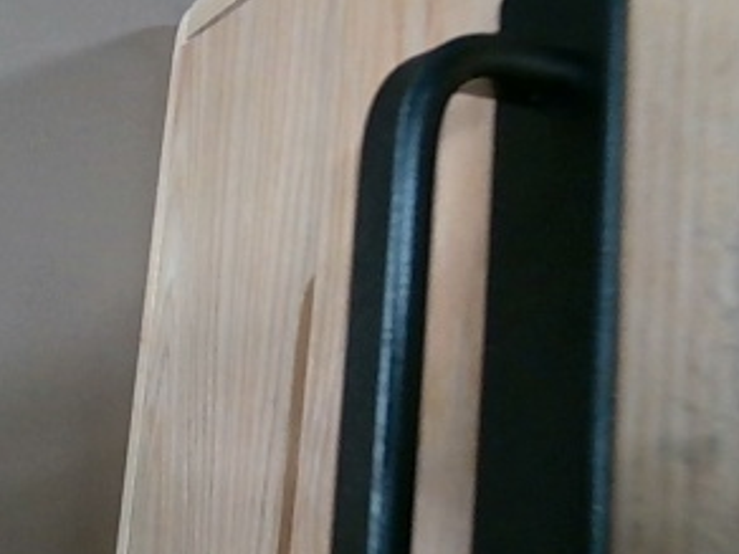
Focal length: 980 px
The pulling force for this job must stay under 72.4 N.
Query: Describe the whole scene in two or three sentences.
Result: A close, slightly blurry view shows a pale wooden panel with visible grain and a dark groove. A black handle with a rounded bend at the top is fixed to a black strip on the panel. A plain greyish surface is visible on the left.
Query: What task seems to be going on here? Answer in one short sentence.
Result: The camera seems to be approaching a black handle, perhaps to pull it.
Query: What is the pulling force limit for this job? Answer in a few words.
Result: Under 72.4 N
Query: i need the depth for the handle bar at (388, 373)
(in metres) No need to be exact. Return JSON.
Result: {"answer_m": 0.14}
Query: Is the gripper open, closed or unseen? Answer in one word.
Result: Unseen
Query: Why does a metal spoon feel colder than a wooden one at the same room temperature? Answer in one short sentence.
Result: Metal conducts heat away from your skin faster than wood does.
